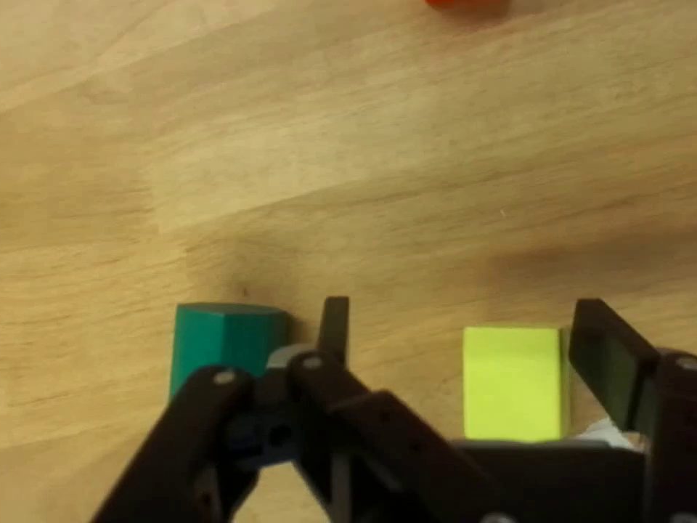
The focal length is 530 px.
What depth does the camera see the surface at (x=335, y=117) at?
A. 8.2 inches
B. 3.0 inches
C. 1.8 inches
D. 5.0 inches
A. 8.2 inches
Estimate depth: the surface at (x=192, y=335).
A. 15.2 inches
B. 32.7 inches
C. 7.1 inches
C. 7.1 inches
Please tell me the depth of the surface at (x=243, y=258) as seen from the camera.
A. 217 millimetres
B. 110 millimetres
A. 217 millimetres
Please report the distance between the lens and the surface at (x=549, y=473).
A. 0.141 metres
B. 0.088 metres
B. 0.088 metres
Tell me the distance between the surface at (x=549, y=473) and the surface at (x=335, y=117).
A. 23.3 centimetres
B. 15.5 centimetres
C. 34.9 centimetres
B. 15.5 centimetres
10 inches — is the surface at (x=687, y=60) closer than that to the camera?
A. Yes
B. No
A. Yes
